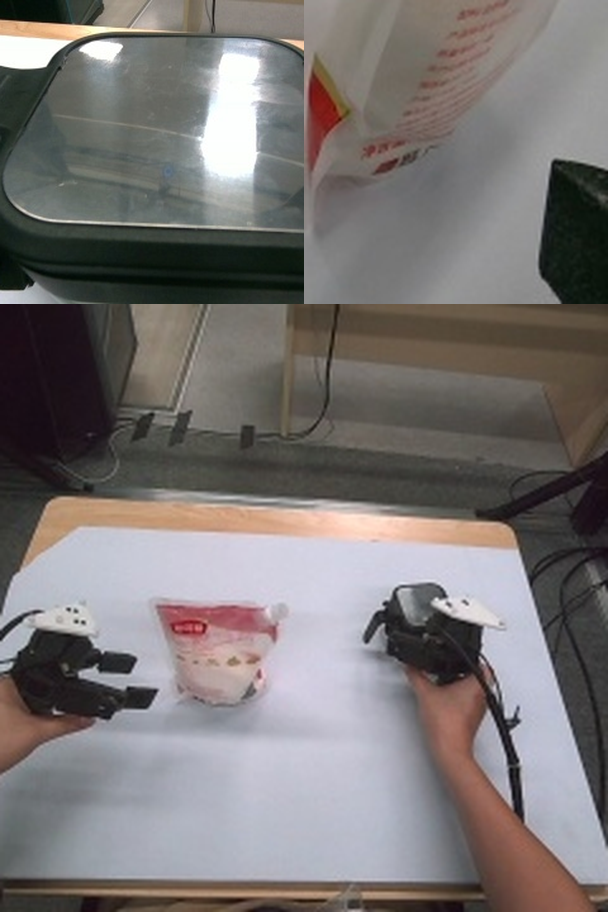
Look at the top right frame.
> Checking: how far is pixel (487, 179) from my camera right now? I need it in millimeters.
~231 mm
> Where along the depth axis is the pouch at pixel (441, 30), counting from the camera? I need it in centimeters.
~11.6 cm
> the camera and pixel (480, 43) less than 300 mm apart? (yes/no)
yes
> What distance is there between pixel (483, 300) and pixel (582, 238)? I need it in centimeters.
~11.1 cm
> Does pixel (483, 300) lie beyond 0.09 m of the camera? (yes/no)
yes
